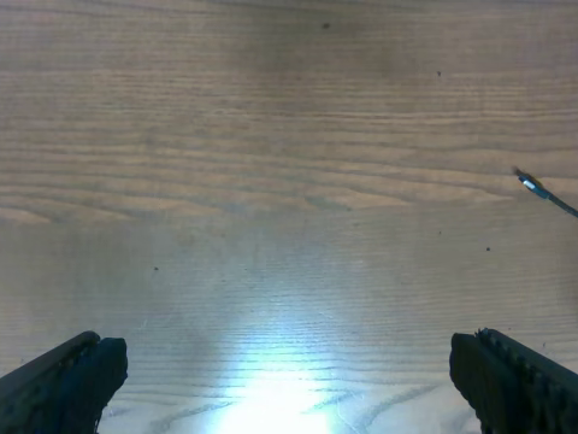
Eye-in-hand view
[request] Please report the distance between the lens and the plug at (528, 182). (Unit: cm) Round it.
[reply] Approximately 39 cm
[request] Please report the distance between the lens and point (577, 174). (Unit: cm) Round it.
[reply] Approximately 39 cm
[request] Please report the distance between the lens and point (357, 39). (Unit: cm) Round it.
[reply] Approximately 38 cm
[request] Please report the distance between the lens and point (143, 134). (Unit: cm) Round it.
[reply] Approximately 37 cm
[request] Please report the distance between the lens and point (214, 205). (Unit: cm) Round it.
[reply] Approximately 37 cm
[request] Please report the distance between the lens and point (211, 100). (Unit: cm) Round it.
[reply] Approximately 37 cm
